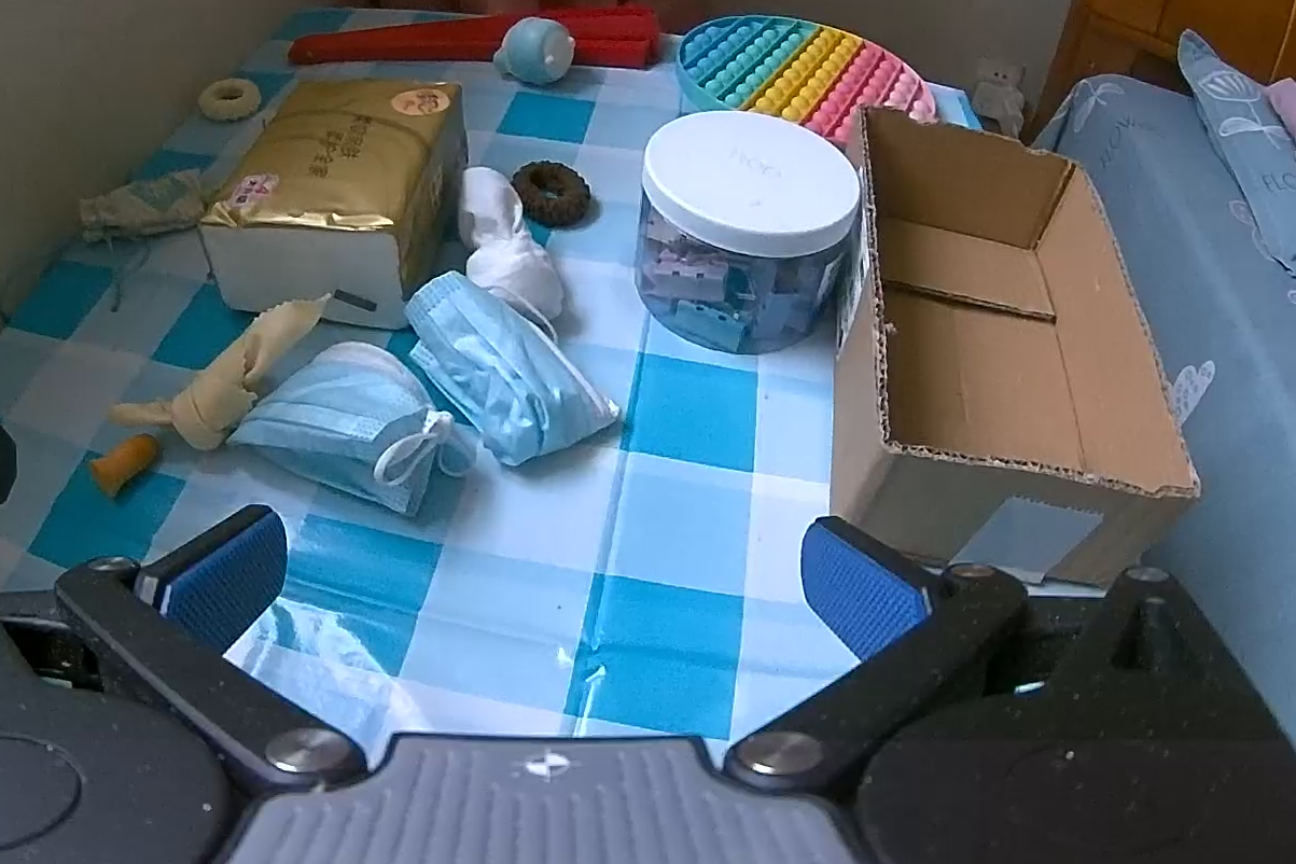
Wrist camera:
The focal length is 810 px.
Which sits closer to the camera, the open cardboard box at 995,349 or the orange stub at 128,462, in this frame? The orange stub is in front.
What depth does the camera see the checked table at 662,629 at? Approximately 25.7 cm.
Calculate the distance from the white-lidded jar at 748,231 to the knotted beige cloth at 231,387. roughly 21.2 cm
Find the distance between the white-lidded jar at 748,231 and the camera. The camera is 30.7 cm from the white-lidded jar at 748,231.
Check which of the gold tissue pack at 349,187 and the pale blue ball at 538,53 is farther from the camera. The more distant is the pale blue ball.
